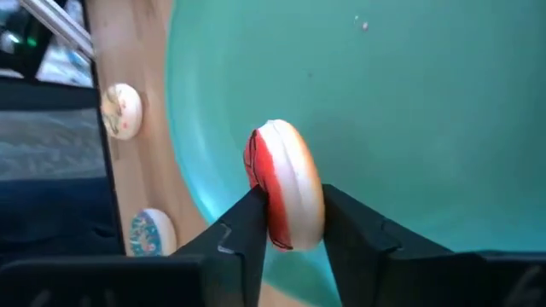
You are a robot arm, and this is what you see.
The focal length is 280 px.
<question>Check the distance from my fingertips to the orange donut. In cm, please. Digits only.</question>
<answer>2.6</answer>
<question>Which way is the teal plate seen at x=410, y=97 from the gripper, left or right?</question>
<answer>right</answer>
<question>fingertips to the teal plate seen at x=410, y=97, forward component along the tool axis only? In cm, please. Digits only.</question>
<answer>0.8</answer>
